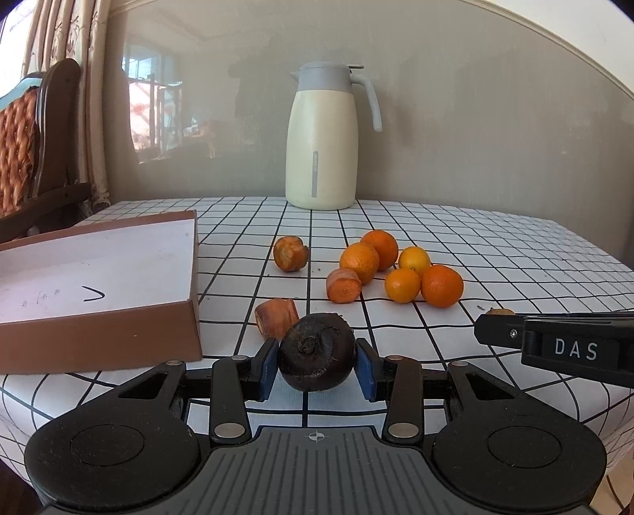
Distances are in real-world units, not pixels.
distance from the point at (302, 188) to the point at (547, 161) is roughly 26.4 inches
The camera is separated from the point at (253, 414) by 5.7 inches.
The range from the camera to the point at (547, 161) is 22.7 inches.
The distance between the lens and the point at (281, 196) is 24.9 inches.
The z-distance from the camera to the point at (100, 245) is 11.6 inches.
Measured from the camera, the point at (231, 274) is 11.5 inches away.
